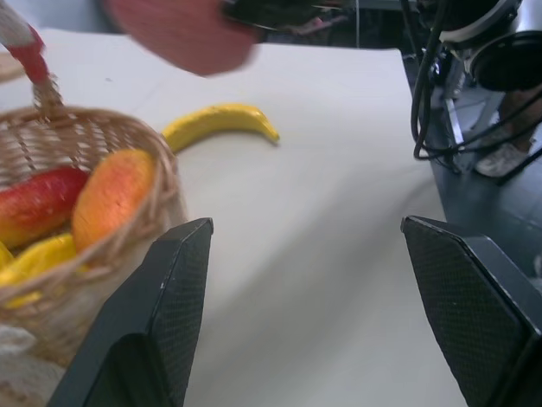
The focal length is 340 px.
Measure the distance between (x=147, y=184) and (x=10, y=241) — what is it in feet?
0.443

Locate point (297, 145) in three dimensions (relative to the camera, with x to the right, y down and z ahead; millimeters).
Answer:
(33, -71, 419)

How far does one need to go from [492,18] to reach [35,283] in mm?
336

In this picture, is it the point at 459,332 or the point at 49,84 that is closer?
the point at 459,332

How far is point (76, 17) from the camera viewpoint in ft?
2.770

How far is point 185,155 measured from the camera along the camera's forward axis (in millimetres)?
405

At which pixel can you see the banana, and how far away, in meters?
(219, 122), 0.429 meters

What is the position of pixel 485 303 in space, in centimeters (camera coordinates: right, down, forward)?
(4.1, 1.9, 6.5)

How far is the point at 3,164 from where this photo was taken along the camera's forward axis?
0.901 ft

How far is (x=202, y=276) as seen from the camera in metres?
0.089

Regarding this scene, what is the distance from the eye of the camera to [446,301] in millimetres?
78

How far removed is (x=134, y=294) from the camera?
0.207ft

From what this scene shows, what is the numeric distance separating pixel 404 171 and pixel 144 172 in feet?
0.923

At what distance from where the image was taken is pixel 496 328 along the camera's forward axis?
62 mm

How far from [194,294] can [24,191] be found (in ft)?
0.856

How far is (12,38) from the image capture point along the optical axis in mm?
241

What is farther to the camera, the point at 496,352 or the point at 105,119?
the point at 105,119
